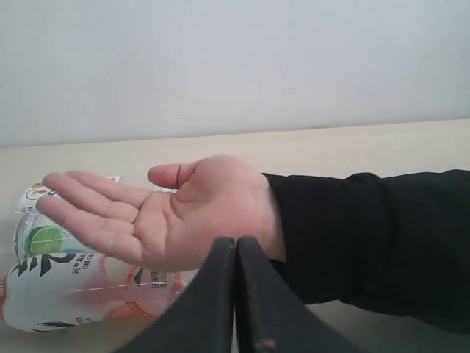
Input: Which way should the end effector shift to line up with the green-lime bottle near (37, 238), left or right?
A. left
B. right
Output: A
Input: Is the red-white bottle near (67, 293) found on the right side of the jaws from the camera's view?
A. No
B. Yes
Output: A
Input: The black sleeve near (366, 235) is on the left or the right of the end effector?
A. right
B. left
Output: A
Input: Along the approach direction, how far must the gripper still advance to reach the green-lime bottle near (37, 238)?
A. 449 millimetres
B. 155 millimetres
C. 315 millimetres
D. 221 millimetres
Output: D
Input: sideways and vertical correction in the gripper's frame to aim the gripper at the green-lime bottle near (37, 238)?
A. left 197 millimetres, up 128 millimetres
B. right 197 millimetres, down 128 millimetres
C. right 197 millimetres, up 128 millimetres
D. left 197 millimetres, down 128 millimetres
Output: D
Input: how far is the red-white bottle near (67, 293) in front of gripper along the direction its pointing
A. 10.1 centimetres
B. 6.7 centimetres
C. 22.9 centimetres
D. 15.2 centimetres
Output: D
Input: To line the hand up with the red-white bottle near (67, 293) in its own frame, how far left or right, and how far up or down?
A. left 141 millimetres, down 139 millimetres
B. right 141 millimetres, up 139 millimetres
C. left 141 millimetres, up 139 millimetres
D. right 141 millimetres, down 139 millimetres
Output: A
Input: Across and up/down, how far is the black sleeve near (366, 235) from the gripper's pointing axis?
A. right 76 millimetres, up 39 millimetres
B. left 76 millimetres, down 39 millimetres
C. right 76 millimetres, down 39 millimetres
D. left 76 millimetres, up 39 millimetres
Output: C
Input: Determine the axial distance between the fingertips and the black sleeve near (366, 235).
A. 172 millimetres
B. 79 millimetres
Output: B
